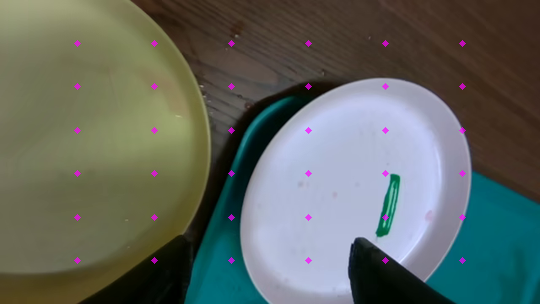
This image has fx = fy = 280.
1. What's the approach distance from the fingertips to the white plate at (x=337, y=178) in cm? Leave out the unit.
11.5
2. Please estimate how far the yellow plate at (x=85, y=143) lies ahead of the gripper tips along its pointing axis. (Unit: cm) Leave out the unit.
7.9
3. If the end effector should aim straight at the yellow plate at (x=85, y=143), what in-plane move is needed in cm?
left: 11.2, up: 0.4
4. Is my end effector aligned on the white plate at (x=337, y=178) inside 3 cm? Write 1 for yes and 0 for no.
0
